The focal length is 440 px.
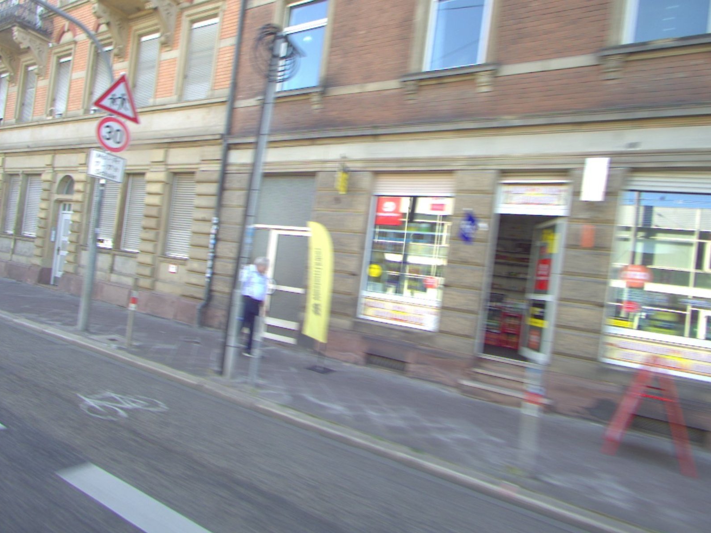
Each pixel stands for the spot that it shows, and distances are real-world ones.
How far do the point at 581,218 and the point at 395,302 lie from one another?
3.09 metres

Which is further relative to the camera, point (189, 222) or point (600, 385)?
point (189, 222)

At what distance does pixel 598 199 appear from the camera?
542cm

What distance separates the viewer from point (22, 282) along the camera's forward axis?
1310cm

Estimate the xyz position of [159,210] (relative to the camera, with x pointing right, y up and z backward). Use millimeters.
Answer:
(-4778, 1319, -10469)

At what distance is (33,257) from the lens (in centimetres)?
1328

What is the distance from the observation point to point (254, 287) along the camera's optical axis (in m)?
7.12

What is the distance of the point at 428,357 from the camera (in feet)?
22.9

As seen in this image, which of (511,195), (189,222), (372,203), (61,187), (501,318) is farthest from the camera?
(61,187)

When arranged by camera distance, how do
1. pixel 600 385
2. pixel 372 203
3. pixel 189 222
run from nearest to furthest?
pixel 600 385 < pixel 372 203 < pixel 189 222

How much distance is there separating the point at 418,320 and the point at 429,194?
2.06m

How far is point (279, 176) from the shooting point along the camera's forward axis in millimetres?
9012

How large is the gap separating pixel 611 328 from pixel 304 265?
5.17 m

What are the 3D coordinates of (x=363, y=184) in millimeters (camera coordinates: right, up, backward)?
(137, 1398, -7873)

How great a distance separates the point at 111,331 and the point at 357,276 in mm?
4621

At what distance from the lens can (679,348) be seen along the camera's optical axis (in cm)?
587

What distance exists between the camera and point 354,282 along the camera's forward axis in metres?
7.80

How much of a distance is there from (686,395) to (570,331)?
1419mm

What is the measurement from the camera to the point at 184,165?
1022 cm

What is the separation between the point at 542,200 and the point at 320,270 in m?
3.56

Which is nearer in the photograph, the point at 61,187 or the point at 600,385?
the point at 600,385

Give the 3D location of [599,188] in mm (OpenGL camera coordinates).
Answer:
(2909, 896, -5456)
